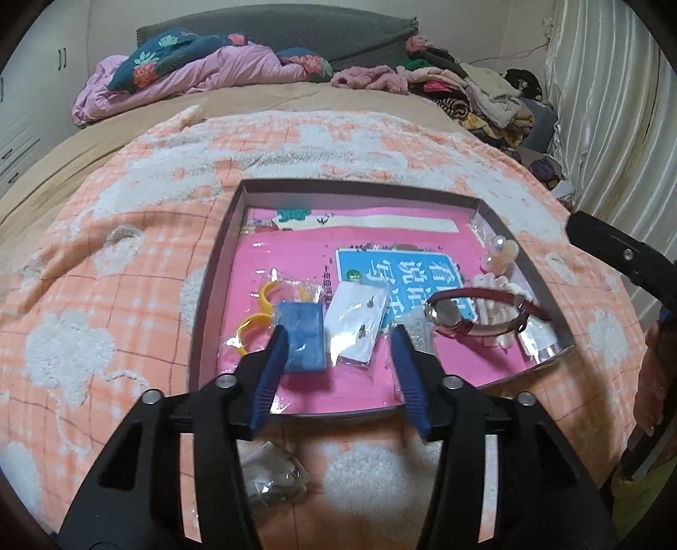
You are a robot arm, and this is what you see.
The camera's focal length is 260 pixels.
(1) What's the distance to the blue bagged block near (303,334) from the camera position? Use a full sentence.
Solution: Relative to the camera, the blue bagged block near (303,334) sits at a depth of 14.8 centimetres.
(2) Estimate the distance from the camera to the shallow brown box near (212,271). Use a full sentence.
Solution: The shallow brown box near (212,271) sits 17.2 centimetres from the camera.
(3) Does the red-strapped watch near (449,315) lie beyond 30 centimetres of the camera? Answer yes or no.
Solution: no
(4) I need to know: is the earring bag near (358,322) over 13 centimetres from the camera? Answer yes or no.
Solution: yes
